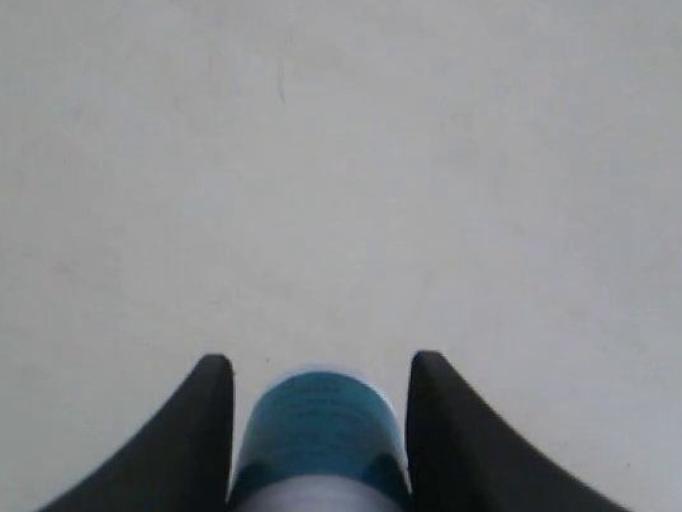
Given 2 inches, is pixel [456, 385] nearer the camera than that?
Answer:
No
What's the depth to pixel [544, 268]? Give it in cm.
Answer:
About 32.4 centimeters
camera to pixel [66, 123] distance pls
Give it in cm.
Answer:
About 29.0 centimeters
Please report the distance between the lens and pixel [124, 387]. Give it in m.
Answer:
About 0.308 meters
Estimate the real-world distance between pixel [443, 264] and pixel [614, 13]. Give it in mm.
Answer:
About 149 millimeters
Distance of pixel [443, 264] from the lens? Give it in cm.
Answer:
About 31.8 centimeters
